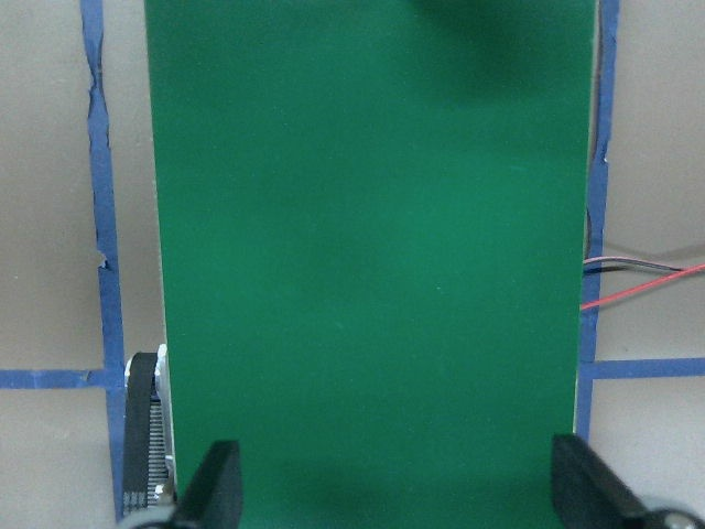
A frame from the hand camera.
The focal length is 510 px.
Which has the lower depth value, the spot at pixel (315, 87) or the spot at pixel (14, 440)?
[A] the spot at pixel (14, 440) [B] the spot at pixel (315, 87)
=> B
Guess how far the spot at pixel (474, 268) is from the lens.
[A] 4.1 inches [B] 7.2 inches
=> B
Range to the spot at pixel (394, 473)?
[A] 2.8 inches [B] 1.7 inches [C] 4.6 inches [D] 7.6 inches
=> D
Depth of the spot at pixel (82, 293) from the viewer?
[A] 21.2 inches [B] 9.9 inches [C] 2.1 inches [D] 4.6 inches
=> B
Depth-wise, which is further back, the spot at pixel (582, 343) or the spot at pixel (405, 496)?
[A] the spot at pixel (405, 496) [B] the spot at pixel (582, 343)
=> B
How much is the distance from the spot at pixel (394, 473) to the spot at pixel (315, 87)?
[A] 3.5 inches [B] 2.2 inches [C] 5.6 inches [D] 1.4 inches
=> C
